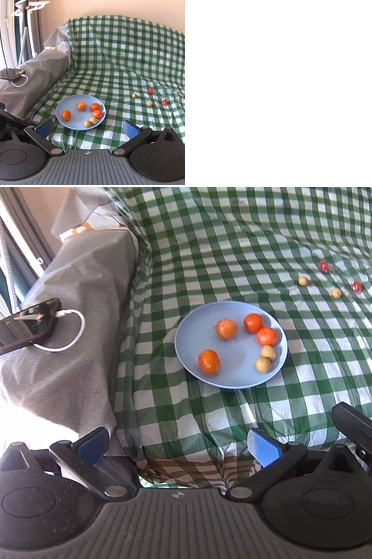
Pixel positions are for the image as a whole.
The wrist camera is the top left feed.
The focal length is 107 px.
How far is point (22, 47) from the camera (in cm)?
69.3
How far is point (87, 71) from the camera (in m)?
0.73
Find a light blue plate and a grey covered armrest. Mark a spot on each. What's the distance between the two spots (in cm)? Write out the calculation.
Light blue plate: pixel (61, 112), depth ≈ 41.5 cm
Grey covered armrest: pixel (32, 77), depth ≈ 41.4 cm
Offset in the image plane ≈ 20.0 cm
Depth offset = 41.5 − 41.4 = 0.1 cm
Total distance = √(offset in the image plane² + depth offset²) = √(20.0² + 0.1²) = 20.0 cm
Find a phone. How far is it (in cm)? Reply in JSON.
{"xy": [9, 74], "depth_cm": 35.4}
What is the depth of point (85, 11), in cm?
74.0
